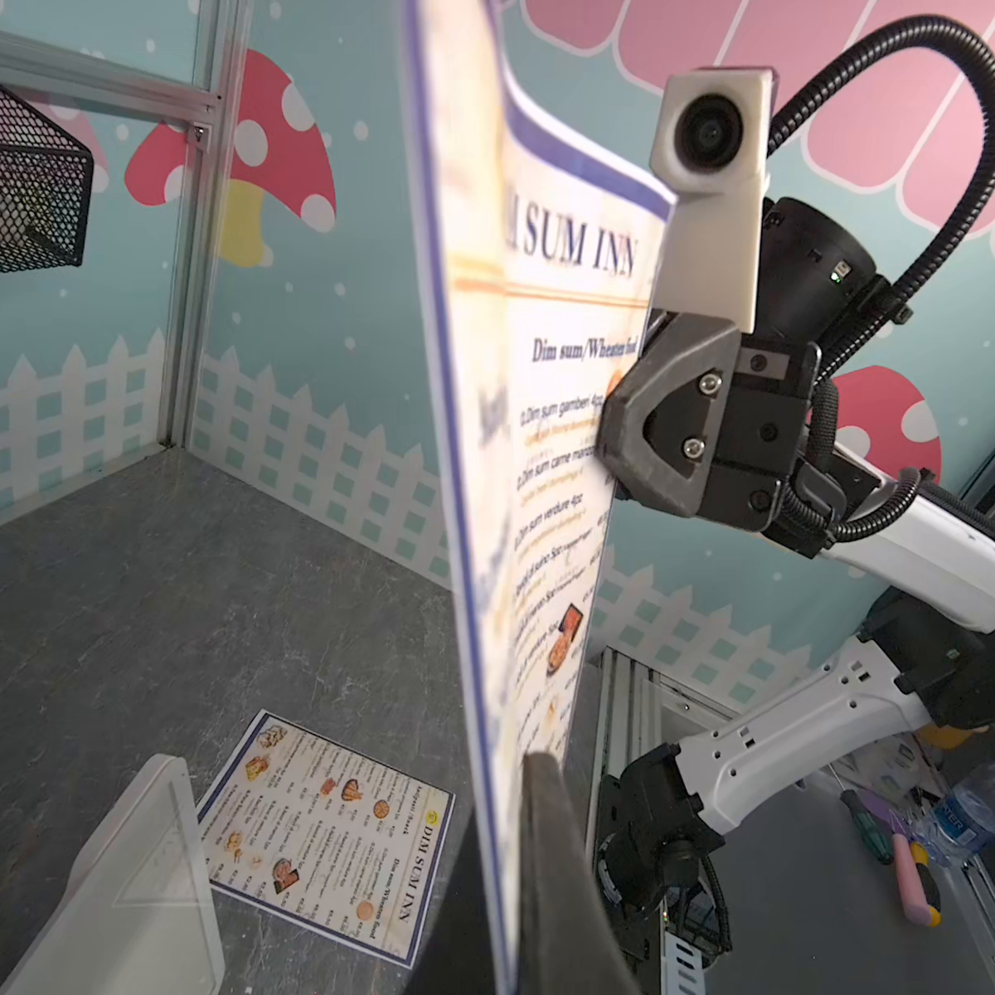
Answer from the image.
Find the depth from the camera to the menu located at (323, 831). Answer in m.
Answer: 0.489 meters.
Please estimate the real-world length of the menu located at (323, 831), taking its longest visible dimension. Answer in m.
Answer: 0.206 meters.
